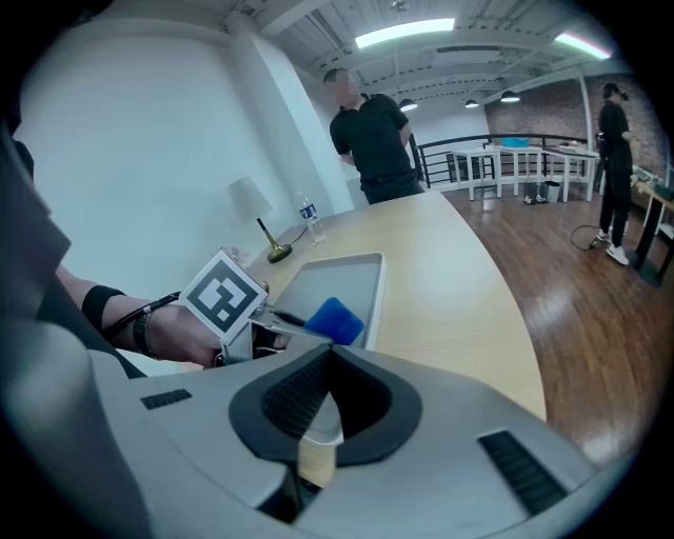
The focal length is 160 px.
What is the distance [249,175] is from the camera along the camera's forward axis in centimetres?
87.9

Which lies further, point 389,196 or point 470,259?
point 389,196

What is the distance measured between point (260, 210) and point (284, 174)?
785 millimetres

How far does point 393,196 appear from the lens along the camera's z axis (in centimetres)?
95.2

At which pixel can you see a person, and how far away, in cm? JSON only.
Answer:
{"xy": [370, 132], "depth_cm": 78.1}

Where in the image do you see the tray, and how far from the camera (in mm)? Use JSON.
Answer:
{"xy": [348, 275], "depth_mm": 399}

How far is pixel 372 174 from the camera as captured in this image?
0.923 metres

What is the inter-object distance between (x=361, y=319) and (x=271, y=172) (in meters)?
1.249

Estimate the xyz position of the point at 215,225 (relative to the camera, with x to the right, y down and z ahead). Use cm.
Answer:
(-61.3, -21.5, 68.9)

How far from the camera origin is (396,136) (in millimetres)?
780

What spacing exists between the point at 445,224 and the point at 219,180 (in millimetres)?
1080

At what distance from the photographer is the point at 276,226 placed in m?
1.074

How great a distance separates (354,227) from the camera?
67.0 centimetres

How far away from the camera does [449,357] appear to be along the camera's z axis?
17.4 cm

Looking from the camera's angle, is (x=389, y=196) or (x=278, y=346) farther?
(x=389, y=196)

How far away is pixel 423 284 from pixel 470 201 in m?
2.908

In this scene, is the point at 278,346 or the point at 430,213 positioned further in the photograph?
the point at 430,213

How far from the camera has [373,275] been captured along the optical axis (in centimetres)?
36.0

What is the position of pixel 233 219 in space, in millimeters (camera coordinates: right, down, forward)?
(-570, -271, 783)
